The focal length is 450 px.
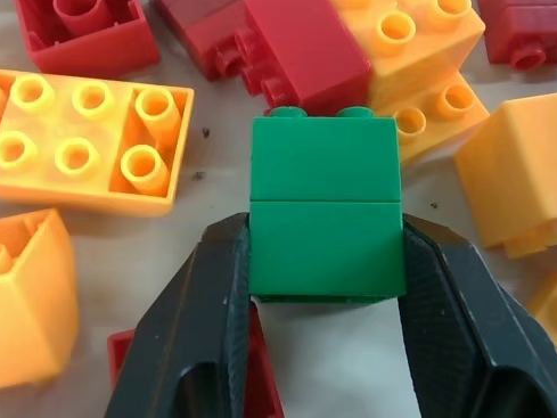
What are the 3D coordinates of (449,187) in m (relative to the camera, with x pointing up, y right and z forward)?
(0.006, 0.045, 0.118)

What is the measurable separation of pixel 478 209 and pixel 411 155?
0.071 feet

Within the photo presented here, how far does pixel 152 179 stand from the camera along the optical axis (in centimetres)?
10.0

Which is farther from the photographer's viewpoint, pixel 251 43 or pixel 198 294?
pixel 251 43

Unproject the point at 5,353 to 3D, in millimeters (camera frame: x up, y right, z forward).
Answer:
(-29, -54, 90)

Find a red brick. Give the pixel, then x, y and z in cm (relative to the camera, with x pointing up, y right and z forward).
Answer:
[306,43], at (3.9, 0.7, 10.4)

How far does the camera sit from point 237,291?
70 mm

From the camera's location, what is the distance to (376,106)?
11.5 centimetres

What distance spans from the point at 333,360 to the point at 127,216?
6.1 cm

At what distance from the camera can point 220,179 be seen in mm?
118

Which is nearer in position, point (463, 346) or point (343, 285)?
point (463, 346)

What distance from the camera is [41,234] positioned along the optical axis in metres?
0.095

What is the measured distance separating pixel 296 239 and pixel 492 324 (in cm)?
3.8

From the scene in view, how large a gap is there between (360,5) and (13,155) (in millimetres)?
89

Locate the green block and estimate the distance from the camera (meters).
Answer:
(324, 205), 0.087 meters

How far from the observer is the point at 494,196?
10.6 cm

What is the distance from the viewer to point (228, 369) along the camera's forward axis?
6.0cm

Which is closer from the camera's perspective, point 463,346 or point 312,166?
point 463,346

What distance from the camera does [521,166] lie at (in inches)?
3.84
